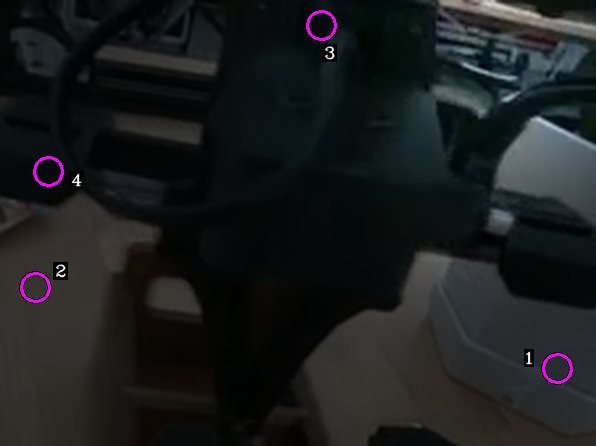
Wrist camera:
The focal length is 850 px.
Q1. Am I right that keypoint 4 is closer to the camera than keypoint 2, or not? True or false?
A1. True.

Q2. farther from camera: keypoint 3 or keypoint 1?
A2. The more distant is keypoint 1.

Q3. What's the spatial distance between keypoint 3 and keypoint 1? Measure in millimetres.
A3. About 276mm.

